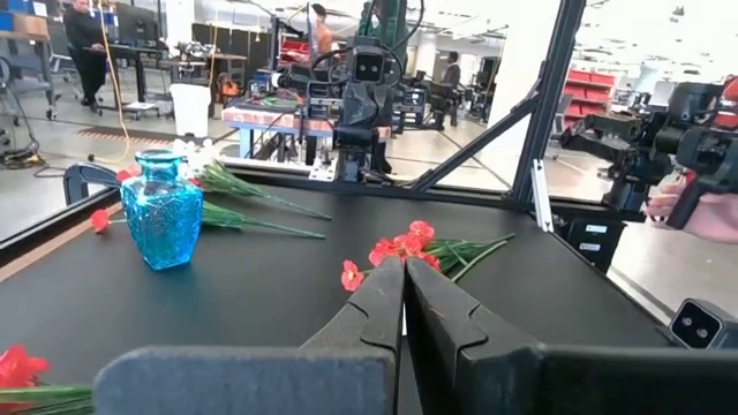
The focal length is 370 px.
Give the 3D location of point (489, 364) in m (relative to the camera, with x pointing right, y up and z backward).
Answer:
(0.016, -0.021, -0.051)

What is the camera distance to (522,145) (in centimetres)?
78.8

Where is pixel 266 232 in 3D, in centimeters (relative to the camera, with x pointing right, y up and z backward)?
(-15.3, -3.1, -54.6)

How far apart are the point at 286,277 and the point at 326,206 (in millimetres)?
241

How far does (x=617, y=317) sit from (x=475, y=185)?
1.471 feet

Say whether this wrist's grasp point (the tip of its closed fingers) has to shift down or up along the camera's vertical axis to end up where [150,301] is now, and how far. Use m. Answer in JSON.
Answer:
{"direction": "down", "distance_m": 0.072}

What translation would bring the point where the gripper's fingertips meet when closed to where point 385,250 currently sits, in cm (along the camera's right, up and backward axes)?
(0.8, -3.1, -35.5)

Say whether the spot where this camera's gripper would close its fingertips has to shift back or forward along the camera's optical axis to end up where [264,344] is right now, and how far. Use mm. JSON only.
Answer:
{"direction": "forward", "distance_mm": 226}

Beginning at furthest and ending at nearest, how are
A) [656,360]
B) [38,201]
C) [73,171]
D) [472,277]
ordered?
1. [38,201]
2. [73,171]
3. [472,277]
4. [656,360]

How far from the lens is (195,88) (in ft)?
14.521

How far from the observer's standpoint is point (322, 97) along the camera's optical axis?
570 mm

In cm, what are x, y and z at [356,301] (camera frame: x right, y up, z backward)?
(-0.3, -1.8, -7.5)

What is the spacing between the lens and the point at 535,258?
1.878 ft

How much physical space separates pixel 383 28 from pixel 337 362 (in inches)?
28.13

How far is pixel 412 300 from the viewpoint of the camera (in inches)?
3.48

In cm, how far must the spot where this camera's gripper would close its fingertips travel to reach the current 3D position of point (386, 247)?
36.3

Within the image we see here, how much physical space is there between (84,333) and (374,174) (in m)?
0.554

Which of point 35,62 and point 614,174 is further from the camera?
point 35,62

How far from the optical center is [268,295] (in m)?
0.404

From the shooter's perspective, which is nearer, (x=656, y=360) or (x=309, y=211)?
(x=656, y=360)

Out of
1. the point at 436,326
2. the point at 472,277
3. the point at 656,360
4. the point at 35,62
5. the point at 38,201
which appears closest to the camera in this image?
the point at 656,360

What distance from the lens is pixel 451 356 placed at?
6.4cm

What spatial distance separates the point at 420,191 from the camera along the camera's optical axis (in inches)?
30.39

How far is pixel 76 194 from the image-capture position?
1.980ft

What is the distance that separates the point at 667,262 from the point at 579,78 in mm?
2324

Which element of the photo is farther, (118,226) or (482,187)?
(482,187)

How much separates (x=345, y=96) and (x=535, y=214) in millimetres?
460
